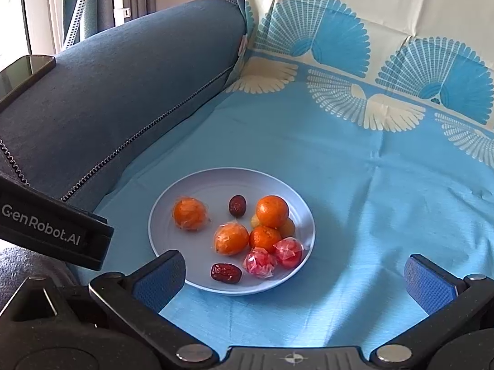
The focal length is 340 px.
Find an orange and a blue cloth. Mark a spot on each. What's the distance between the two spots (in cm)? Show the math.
Orange: at (271, 210), depth ≈ 37.6 cm
Blue cloth: at (384, 196), depth ≈ 49.5 cm
Gap across the image ≈ 16.0 cm
Depth gap = 49.5 - 37.6 = 11.9 cm
Total distance = √(gap across the image² + depth gap²) = √(16.0² + 11.9²) = 19.9 cm
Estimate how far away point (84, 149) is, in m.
0.364
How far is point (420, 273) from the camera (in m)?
0.116
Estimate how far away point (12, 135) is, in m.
0.274
